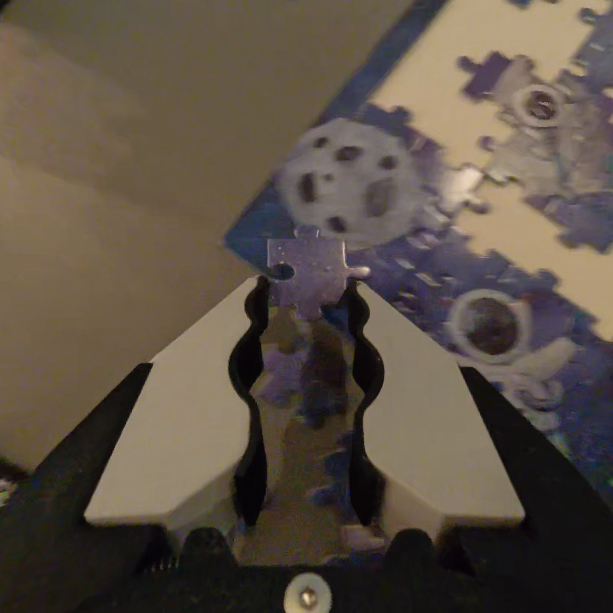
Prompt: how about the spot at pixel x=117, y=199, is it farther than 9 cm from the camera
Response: Yes.

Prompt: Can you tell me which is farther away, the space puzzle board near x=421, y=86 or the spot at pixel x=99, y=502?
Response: The space puzzle board near x=421, y=86.

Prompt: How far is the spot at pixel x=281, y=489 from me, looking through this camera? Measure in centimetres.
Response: About 15.8 cm.

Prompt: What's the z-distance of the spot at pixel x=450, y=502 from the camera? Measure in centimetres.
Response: About 6.3 cm.

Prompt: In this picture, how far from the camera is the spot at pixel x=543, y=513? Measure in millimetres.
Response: About 62 mm.

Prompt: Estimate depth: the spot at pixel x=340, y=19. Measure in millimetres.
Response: About 200 mm.

